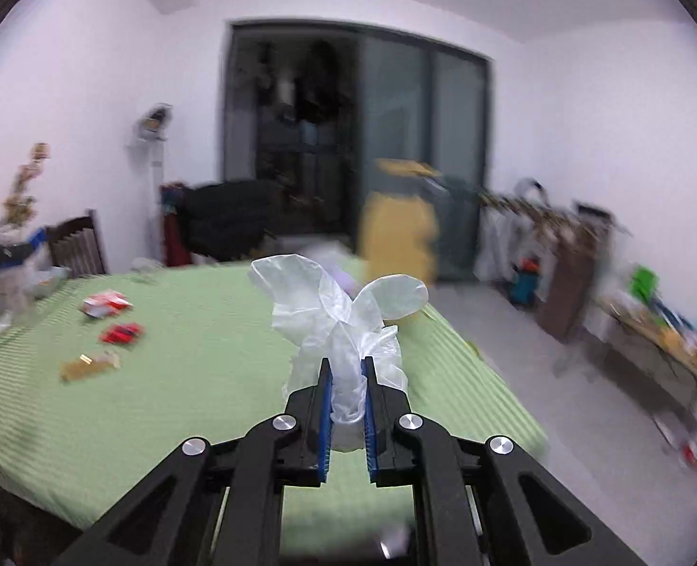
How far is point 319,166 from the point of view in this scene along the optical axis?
357.5 cm

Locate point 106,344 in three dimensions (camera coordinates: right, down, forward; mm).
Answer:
(-485, 119, 428)

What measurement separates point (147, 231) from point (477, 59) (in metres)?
3.165

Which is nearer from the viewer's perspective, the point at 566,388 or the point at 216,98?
the point at 566,388

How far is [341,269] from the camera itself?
640 millimetres

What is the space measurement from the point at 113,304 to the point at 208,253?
0.691 m

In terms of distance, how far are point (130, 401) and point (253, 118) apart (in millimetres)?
3722

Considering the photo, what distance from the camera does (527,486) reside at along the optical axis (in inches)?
1.94

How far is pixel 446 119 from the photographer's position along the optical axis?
2.147m

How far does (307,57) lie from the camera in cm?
227.2

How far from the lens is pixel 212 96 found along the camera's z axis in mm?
1637

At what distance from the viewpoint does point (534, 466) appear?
0.052 m

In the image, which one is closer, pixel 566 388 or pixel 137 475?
pixel 137 475

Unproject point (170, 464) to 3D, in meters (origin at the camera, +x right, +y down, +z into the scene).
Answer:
(-0.044, 0.045, 0.052)

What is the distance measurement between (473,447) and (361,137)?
232.3 cm

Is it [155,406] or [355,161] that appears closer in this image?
[155,406]

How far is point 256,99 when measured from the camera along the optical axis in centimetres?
305.7

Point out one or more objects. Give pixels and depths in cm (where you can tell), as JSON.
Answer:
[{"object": "dark chair", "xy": [76, 252]}, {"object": "yellow bin", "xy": [397, 241], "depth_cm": 52.4}, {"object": "crumpled clear white plastic bag", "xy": [345, 318]}, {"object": "brownish wrapper", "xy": [91, 366]}, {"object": "red packet", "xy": [121, 332], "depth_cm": 45.1}]
